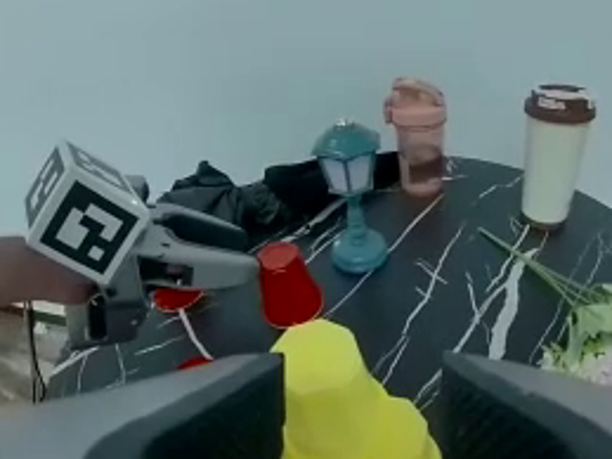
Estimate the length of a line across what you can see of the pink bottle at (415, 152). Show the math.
Physical size ≈ 18.9 cm
Endpoints: (415, 79), (415, 195)
Apparent size = 195 − 79 = 116 px
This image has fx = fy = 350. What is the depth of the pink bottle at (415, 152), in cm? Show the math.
Depth = focal length × physical size ÷ apparent size = 350 × 18.9 ÷ 116 = 57.0 cm
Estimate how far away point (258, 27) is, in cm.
64.8
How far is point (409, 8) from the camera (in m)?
0.610
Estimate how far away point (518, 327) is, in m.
0.339
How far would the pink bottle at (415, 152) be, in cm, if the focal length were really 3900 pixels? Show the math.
Depth = focal length × physical size ÷ apparent size = 3900 × 18.9 ÷ 116 = 635.4 cm
